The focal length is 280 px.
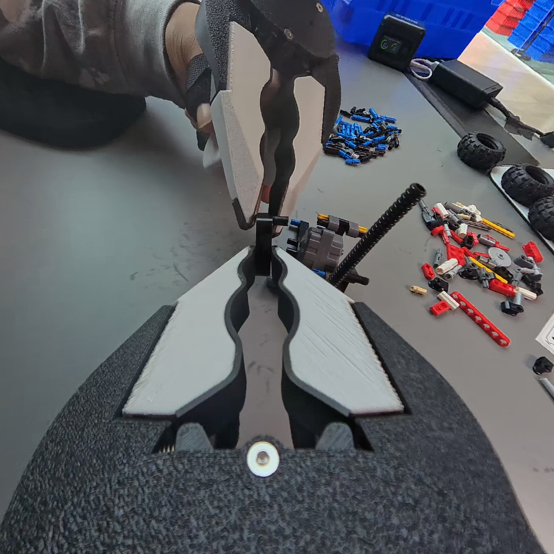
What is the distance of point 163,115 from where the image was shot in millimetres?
295

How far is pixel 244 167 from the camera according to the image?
5.40 inches

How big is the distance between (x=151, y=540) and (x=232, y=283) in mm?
74

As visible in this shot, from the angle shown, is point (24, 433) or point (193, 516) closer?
point (193, 516)

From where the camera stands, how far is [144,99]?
0.290 metres

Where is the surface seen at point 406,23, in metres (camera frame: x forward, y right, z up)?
(0.460, 0.205, 0.404)

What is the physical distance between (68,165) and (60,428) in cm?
25.2

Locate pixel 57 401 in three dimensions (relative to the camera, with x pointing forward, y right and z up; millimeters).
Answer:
(146, -118, -67)

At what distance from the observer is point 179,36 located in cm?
19.3

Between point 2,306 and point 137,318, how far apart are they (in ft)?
0.253

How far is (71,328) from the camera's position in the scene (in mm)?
167

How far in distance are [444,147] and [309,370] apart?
441mm

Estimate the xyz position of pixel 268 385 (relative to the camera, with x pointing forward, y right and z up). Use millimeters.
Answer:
(177, -6, -68)

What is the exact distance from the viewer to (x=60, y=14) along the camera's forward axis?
20.9cm

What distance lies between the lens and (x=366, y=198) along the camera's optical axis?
30.0cm

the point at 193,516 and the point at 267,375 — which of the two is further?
the point at 267,375

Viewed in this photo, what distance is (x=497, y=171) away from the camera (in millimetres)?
384

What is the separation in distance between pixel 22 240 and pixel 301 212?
21.7 cm

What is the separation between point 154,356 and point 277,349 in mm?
124

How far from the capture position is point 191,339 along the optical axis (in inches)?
3.17
